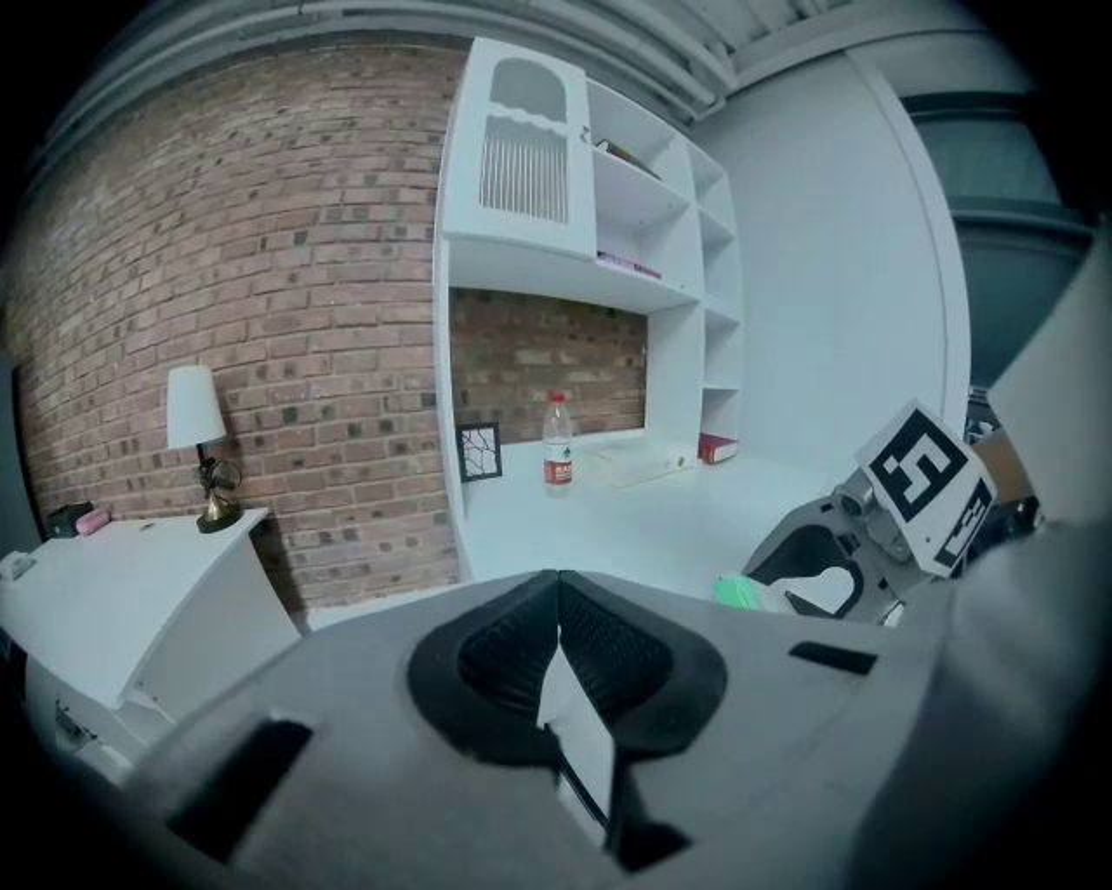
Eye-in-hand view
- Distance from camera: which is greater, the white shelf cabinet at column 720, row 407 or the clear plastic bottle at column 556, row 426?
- The white shelf cabinet.
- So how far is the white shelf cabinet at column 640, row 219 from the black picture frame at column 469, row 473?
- About 39.1 inches.
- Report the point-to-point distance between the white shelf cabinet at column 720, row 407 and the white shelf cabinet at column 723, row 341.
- About 10.1 inches.
